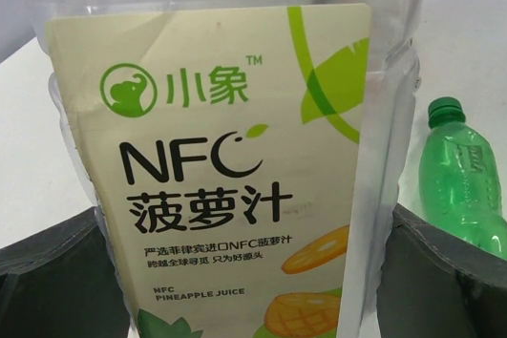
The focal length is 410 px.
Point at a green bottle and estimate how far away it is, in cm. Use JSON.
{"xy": [460, 189], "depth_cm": 31.0}
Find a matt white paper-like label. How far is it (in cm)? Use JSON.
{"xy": [213, 95], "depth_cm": 6.9}
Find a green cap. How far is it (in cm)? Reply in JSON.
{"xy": [447, 113], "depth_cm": 37.4}
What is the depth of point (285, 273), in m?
0.093
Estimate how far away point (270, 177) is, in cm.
7.8
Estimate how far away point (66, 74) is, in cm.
6.5
